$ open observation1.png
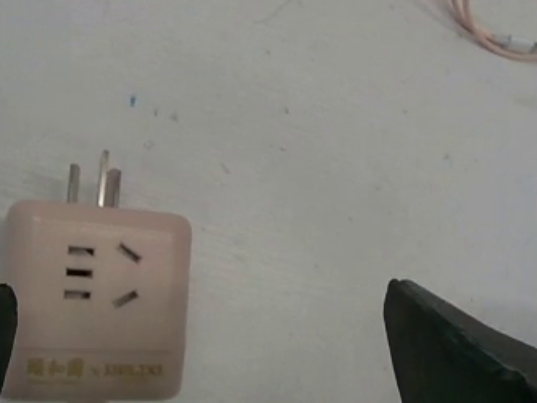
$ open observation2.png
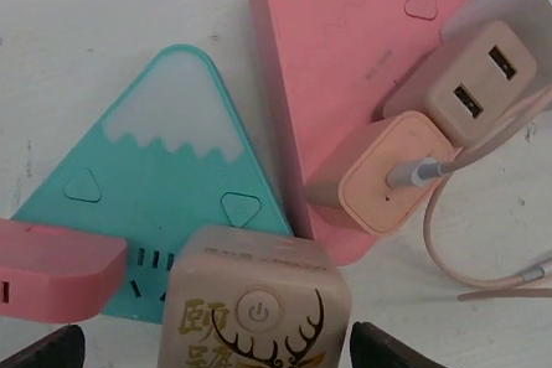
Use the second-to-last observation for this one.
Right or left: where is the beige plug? Left.
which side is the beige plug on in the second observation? Right.
